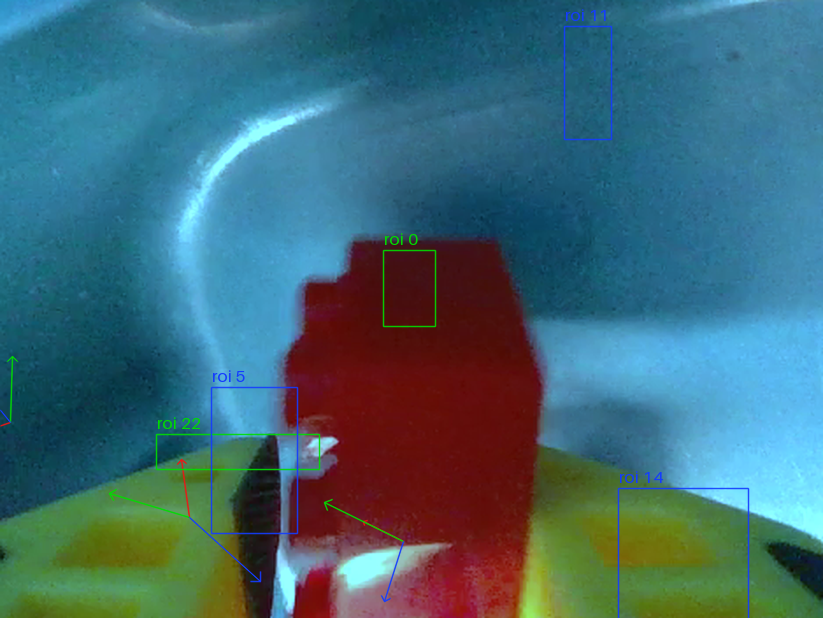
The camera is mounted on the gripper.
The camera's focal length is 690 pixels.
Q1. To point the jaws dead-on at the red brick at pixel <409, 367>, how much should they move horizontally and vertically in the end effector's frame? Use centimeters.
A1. right 0.3; up 3.1

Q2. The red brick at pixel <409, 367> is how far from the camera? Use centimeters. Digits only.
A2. 6.5

